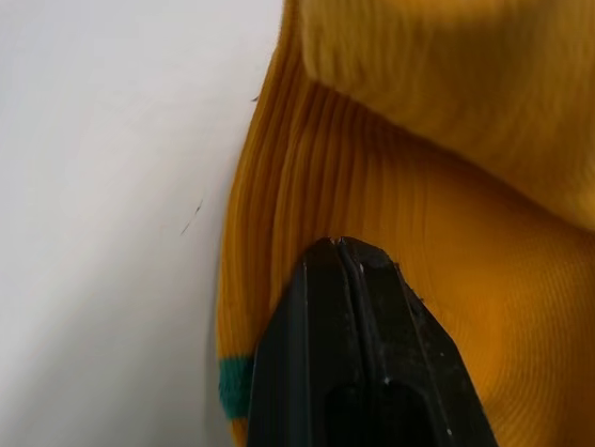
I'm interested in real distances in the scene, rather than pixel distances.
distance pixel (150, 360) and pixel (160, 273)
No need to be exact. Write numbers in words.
Two centimetres
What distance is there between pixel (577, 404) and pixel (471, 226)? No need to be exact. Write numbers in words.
Four centimetres
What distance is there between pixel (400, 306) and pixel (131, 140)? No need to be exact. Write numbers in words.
Nine centimetres
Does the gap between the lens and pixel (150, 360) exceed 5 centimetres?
Yes
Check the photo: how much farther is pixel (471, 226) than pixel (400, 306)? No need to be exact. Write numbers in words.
Four centimetres
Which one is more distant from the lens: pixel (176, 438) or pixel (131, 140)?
Pixel (131, 140)
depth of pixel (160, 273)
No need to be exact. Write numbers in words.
Ten centimetres
